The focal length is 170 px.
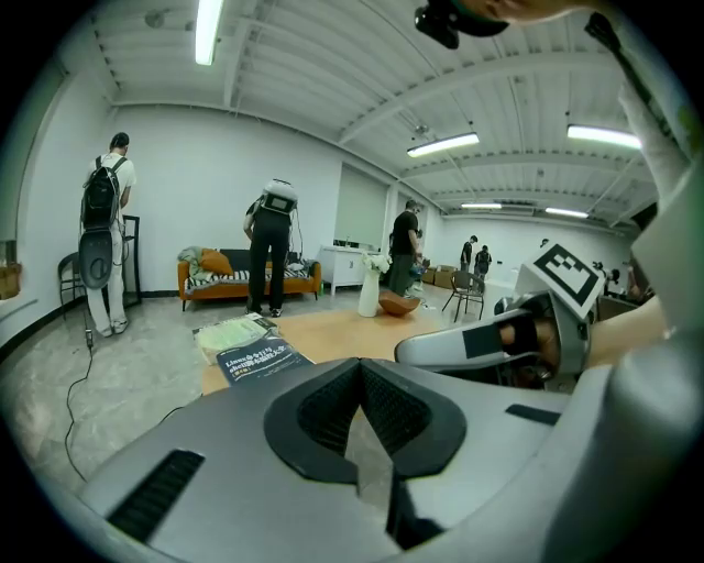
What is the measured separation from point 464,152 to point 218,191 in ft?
12.977

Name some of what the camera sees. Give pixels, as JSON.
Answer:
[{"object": "orange sofa", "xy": [248, 280]}]

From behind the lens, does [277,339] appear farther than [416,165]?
No

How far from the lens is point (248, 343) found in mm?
386

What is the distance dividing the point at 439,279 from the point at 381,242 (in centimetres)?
212.1

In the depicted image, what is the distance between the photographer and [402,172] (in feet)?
11.236

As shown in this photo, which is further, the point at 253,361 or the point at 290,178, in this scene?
the point at 290,178

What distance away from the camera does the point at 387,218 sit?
12.549 feet

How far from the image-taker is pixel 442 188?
393.1cm

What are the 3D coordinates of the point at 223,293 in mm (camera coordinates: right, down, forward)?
(-1388, 144, 1484)

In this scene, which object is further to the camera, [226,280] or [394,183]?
[394,183]

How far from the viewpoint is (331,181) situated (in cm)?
270.5

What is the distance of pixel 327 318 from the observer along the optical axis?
2.330 feet

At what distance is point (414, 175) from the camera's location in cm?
324.1

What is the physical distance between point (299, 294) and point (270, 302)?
0.865m

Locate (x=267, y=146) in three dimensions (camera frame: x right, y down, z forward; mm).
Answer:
(-1296, -1968, 1902)

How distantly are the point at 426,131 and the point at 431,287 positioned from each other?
11.710 feet

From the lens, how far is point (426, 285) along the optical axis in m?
4.546
